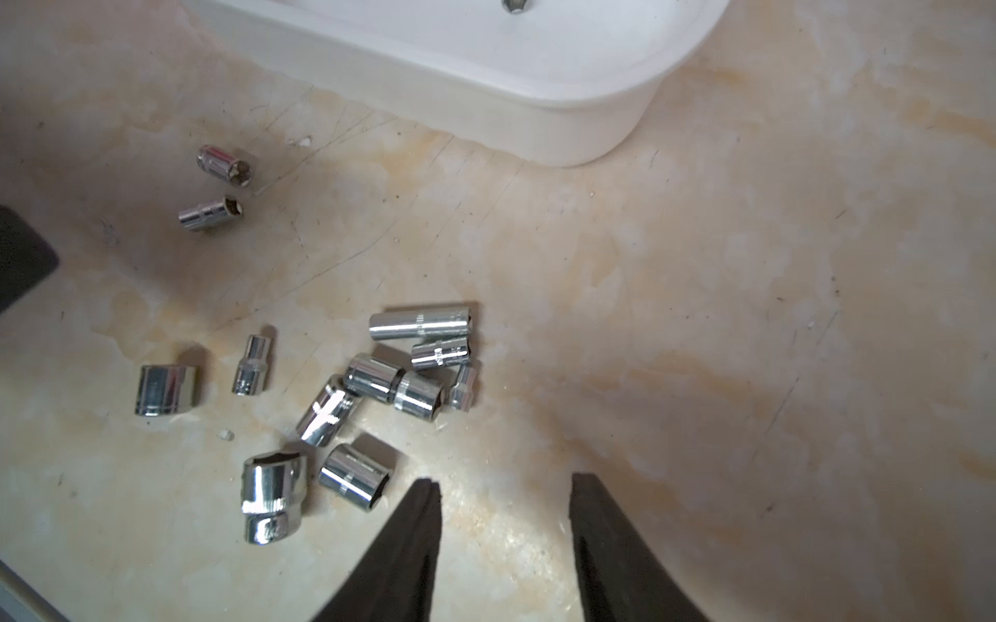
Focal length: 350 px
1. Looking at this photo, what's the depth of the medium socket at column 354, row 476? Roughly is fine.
15 centimetres
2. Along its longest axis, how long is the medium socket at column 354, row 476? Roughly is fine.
3 centimetres
